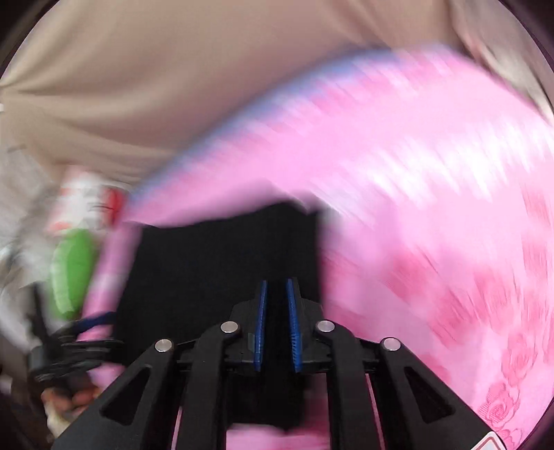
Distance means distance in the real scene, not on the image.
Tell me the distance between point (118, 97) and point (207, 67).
About 10.2 inches
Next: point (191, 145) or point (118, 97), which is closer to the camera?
Point (118, 97)
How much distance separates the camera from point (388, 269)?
About 5.4 inches
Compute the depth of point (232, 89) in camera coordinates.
About 15.6 inches
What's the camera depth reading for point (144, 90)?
About 13.6 inches
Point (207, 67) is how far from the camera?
About 13.0 inches
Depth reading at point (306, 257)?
About 6.8 inches
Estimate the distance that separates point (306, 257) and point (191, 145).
About 22.6 inches
